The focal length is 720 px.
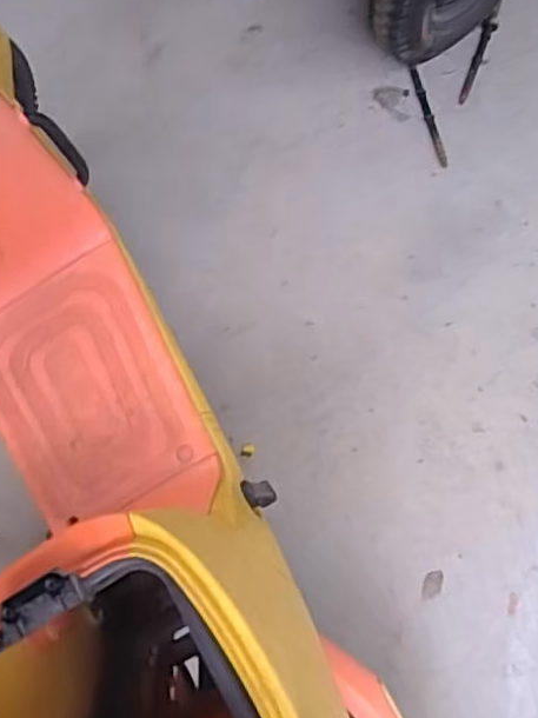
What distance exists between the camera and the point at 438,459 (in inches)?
48.17

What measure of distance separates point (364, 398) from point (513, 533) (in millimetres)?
314

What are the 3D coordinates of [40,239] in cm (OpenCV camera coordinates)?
(-30.6, -16.0, 94.9)

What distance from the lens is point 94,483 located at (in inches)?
37.32

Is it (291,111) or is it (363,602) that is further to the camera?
(291,111)

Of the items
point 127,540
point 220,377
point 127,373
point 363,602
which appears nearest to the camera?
point 127,540

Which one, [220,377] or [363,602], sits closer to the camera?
[363,602]

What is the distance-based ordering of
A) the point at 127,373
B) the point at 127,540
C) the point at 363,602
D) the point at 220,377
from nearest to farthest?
the point at 127,540 < the point at 127,373 < the point at 363,602 < the point at 220,377

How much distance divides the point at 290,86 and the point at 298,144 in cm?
13.1

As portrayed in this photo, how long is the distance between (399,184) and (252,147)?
28.9cm

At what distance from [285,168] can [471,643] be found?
85.7 cm

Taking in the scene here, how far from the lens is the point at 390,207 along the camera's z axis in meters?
1.341

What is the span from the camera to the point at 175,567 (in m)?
0.598

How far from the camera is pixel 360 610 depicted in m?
1.150

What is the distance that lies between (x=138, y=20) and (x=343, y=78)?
1.475ft

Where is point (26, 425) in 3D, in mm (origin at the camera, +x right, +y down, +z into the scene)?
(-334, 90, 999)

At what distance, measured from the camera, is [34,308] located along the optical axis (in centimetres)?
99.4

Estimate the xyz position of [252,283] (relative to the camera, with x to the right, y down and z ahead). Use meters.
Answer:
(-0.031, -0.139, 1.309)

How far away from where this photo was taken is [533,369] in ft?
4.108

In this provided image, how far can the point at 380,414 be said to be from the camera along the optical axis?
124.9 centimetres

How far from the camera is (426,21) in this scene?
1.191 m

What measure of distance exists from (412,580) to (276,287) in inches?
21.00

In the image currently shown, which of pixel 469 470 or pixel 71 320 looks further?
pixel 469 470
